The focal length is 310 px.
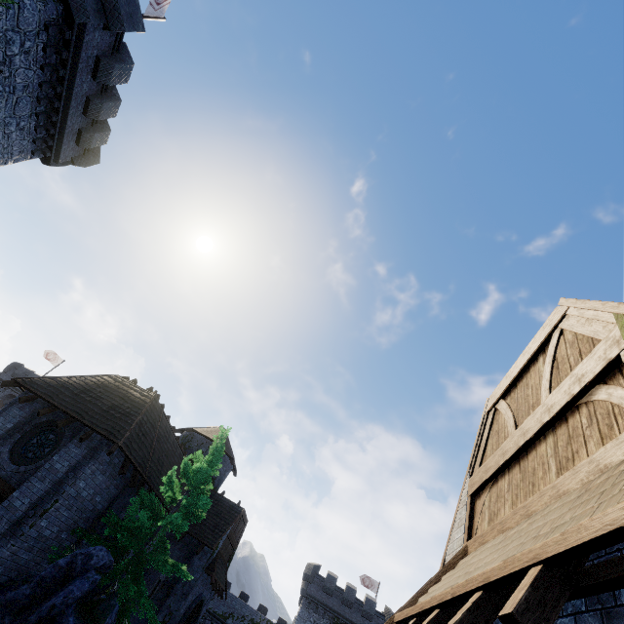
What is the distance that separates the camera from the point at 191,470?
1522 centimetres

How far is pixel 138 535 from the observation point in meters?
12.4

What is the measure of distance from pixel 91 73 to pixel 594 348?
74.7 ft

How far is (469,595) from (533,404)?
315 centimetres

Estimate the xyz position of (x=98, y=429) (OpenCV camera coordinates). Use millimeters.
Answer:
(-9133, 5037, 13375)

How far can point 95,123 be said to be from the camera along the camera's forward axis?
19.3 m

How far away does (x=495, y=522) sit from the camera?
15.7ft

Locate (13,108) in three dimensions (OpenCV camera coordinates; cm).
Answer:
(-1453, -989, 1517)

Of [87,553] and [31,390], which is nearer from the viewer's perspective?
[87,553]

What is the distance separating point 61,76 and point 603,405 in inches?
906

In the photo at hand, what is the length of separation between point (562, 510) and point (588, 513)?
921mm

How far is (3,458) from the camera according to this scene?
1282cm

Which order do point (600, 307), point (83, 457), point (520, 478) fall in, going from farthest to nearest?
point (83, 457) → point (520, 478) → point (600, 307)

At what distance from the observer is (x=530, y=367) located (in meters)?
5.73

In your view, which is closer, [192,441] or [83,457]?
[83,457]

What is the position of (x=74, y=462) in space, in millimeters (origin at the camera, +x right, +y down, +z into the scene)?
(-9595, 6088, 12609)

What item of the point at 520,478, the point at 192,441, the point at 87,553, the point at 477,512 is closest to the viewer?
the point at 520,478

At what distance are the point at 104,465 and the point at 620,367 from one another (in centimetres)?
1684

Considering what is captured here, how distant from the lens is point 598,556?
9.27ft

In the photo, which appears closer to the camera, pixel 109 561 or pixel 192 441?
pixel 109 561

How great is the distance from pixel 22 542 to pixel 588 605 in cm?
1603

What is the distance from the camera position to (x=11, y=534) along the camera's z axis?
35.7 ft

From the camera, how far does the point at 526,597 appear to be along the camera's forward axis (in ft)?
6.66
